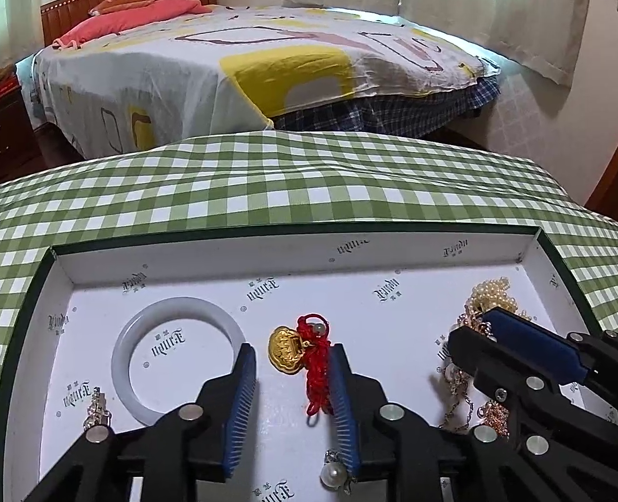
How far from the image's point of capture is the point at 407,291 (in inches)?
7.04

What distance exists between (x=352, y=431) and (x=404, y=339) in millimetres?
97

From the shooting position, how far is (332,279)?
0.590 feet

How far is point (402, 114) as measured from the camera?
2.066 ft

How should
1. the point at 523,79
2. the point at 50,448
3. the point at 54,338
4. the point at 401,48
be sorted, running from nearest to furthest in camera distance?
the point at 50,448 < the point at 54,338 < the point at 401,48 < the point at 523,79

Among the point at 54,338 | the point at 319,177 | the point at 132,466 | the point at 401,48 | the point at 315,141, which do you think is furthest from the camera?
the point at 401,48

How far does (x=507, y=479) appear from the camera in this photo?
0.045 m

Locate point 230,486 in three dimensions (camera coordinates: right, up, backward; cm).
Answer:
(-3.2, -9.7, -9.9)

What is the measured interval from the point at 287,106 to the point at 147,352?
33.9 cm

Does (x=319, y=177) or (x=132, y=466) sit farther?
(x=319, y=177)

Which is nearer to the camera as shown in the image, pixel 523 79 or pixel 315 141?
pixel 315 141

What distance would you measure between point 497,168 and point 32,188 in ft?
2.005

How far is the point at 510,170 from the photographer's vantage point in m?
0.374

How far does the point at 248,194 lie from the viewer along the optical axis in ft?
0.722

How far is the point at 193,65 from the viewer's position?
307mm

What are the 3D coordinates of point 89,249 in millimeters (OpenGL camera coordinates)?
(-121, 3, -143)

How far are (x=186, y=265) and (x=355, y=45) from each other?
566mm

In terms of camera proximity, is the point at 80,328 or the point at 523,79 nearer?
the point at 80,328

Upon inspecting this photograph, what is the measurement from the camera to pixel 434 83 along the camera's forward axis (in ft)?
2.237

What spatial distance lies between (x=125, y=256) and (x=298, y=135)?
243 millimetres

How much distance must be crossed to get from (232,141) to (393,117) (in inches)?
16.89

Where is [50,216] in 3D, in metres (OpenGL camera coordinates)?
(-0.221, 0.035, -0.200)

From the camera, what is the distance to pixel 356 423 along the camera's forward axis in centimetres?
7.1
